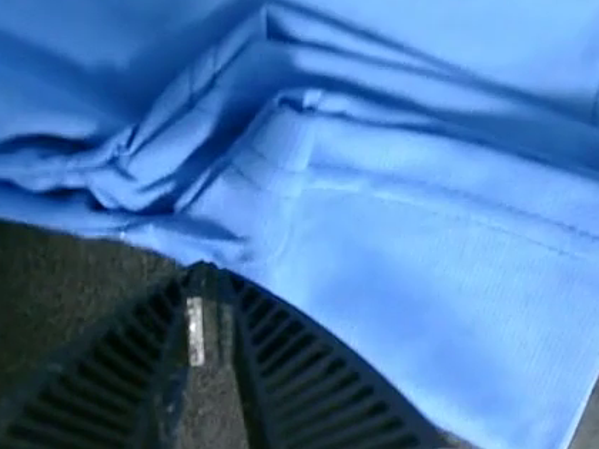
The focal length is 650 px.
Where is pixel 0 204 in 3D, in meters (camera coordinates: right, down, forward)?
(-0.074, -0.005, 0.156)

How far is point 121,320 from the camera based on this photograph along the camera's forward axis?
4.28 inches

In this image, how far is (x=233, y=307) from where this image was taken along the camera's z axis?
116mm

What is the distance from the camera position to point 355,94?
158 millimetres

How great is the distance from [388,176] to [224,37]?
2.06 inches

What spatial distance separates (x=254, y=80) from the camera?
15.5 cm

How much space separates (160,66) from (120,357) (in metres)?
0.08

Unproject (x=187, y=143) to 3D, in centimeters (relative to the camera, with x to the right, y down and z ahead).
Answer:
(-2.7, -2.0, 15.5)

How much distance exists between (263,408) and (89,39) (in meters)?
0.10

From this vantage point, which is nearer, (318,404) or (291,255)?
(318,404)

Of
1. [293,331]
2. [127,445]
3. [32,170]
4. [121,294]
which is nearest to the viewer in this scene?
[127,445]

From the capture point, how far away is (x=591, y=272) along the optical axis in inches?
6.63

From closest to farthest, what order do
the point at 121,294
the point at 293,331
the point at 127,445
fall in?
the point at 127,445 < the point at 293,331 < the point at 121,294

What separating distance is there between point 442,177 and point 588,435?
0.12 metres

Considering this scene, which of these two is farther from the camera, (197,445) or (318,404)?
(197,445)

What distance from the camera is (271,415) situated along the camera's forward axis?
9.2 centimetres

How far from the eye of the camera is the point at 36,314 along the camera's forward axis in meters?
0.20

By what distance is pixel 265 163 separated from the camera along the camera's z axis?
156 mm

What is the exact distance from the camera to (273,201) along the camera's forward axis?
0.510ft

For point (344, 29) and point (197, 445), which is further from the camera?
point (197, 445)

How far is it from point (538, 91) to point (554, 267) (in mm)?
43

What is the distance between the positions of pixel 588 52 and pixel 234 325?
108 mm

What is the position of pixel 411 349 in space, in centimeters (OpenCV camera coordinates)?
(2.8, 3.1, 16.8)
